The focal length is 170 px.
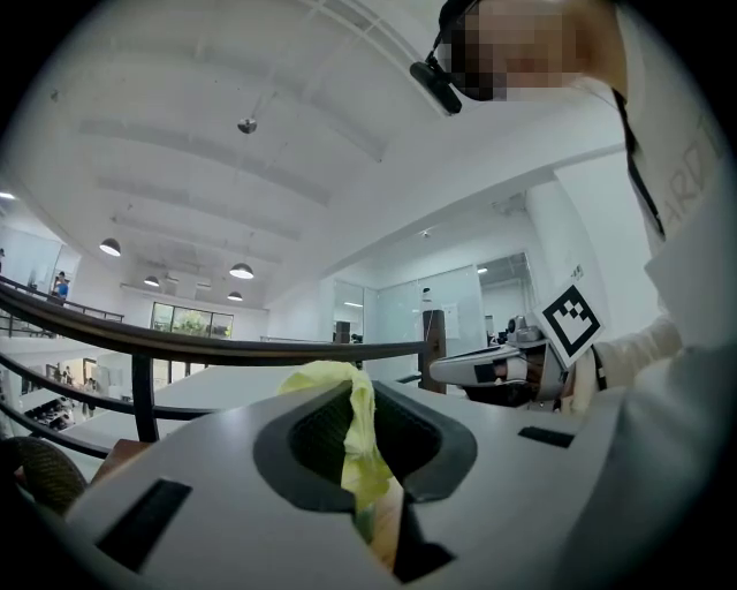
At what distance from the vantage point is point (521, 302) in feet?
13.674

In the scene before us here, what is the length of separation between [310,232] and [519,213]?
4.281 meters

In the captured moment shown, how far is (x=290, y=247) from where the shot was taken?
14.364ft

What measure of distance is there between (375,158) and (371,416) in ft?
9.798

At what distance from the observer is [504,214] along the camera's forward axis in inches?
103.98

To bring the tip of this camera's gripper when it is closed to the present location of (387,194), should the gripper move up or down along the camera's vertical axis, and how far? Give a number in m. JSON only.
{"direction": "up", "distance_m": 1.345}

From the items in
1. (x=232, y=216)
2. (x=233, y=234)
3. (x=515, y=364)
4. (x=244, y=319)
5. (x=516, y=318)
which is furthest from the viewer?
(x=244, y=319)

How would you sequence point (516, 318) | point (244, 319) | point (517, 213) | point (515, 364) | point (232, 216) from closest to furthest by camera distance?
point (515, 364) < point (516, 318) < point (517, 213) < point (232, 216) < point (244, 319)

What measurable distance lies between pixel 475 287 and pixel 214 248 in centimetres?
620.7

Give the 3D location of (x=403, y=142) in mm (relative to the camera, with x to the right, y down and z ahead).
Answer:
(500, -2131, 1938)

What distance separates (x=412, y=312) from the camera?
3.808m

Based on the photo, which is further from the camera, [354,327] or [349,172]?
[354,327]

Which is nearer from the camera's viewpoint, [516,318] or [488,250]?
[516,318]

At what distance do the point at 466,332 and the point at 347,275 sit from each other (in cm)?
284.4

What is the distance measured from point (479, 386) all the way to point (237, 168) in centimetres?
379.9

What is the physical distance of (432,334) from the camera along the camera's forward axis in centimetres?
139.6

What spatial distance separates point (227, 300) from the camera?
490.3 cm

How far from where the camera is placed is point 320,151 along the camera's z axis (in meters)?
2.201

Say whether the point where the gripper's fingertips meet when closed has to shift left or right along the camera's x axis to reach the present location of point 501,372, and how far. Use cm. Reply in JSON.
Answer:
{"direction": "right", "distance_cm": 12.7}

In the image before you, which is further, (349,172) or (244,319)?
(244,319)

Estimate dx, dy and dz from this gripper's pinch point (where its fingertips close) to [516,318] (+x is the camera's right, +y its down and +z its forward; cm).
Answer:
(17.6, -2.4, 6.6)

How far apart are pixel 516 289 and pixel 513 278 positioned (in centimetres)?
36.9

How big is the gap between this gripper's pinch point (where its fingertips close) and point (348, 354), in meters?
0.661

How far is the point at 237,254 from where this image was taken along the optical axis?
412.9 centimetres

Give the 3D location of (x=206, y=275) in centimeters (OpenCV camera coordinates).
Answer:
(-541.5, -65.0, 461.4)

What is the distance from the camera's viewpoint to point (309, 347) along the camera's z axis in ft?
2.033

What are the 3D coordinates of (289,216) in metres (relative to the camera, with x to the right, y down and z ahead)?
(-1.725, -1.755, 3.473)
